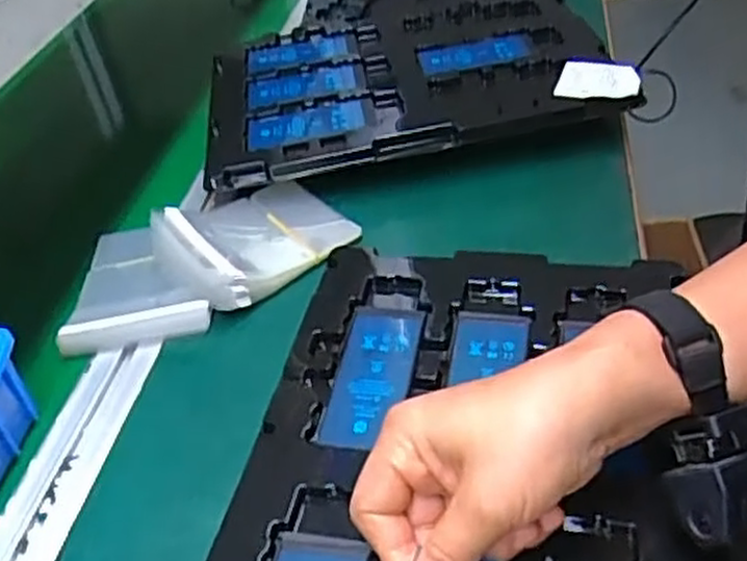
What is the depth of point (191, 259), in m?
0.509
